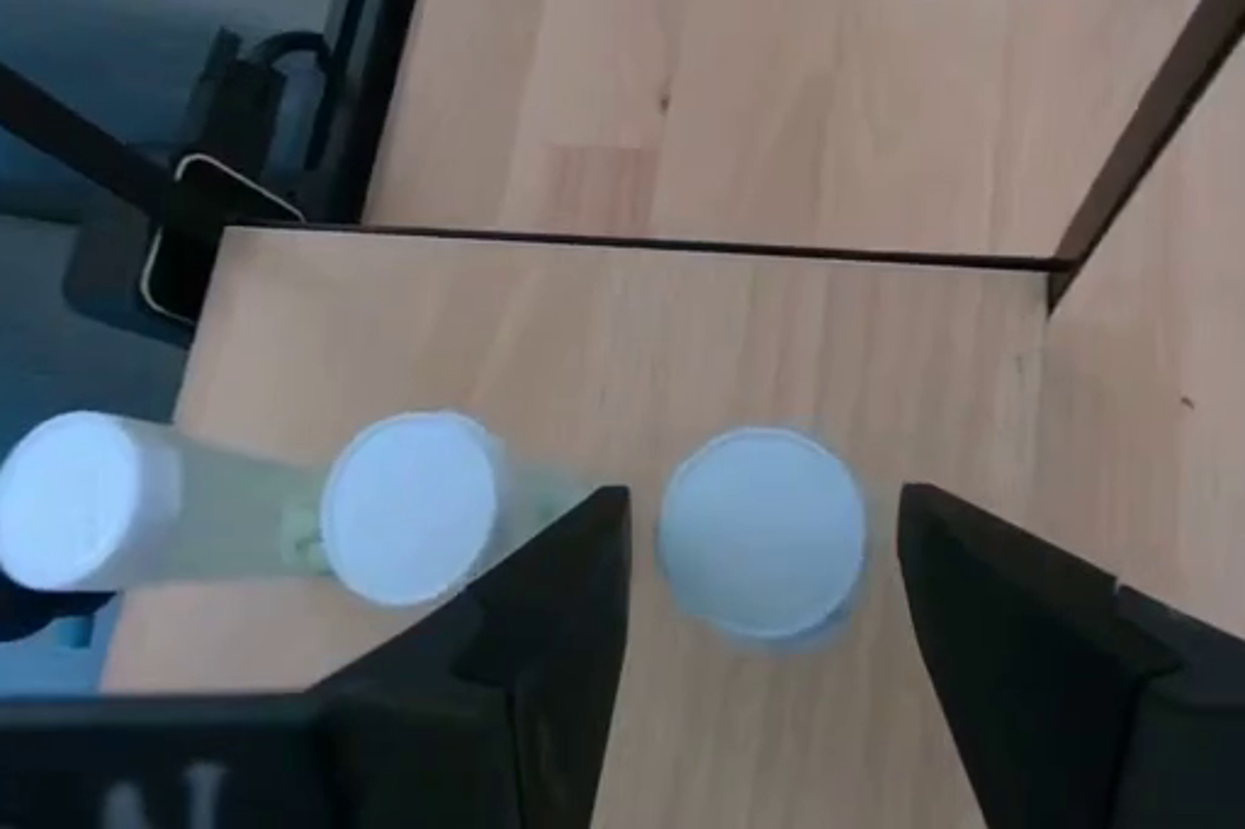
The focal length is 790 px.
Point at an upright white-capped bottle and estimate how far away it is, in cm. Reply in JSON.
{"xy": [762, 533], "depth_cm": 9.5}
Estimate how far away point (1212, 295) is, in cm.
19.5
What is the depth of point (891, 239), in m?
0.214
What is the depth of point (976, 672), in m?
0.089
